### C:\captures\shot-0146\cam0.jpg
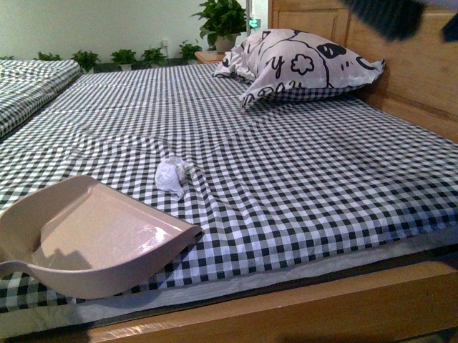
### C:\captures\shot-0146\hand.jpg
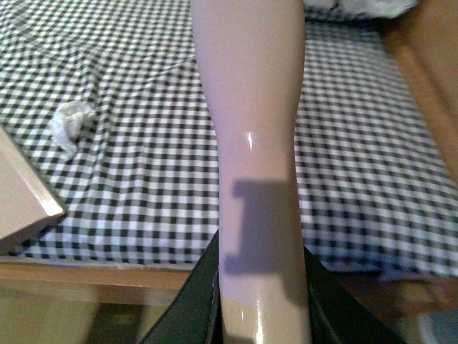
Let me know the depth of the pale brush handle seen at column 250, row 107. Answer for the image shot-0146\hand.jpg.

I'd estimate 8.6 cm.

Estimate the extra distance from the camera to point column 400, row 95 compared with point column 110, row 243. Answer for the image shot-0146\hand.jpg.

That's about 15.6 cm.

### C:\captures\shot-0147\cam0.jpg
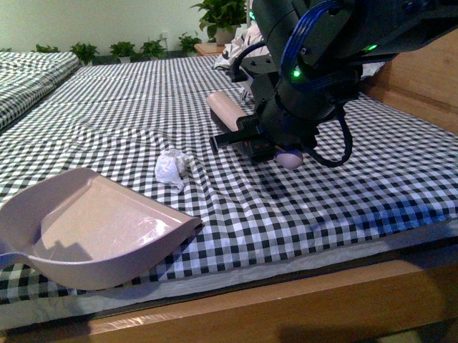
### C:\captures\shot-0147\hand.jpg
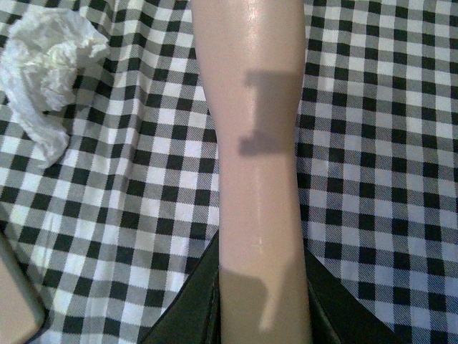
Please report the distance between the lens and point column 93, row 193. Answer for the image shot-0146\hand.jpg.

Point column 93, row 193 sits about 38.8 cm away.

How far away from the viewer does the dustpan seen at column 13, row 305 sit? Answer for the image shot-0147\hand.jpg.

About 15.1 cm from the camera.

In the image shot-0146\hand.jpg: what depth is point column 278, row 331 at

Close to 6.7 cm.

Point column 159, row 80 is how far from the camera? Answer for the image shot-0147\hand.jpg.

It's roughly 19.3 cm from the lens.

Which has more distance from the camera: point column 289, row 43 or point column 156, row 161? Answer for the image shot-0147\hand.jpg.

Point column 156, row 161, by depth.

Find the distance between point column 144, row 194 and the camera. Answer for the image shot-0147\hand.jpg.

Roughly 17.4 cm from the viewpoint.

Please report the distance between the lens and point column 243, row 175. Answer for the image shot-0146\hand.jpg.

Its depth is about 8.0 cm.

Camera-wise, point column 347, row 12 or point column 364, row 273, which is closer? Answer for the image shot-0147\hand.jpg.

Should be point column 364, row 273.

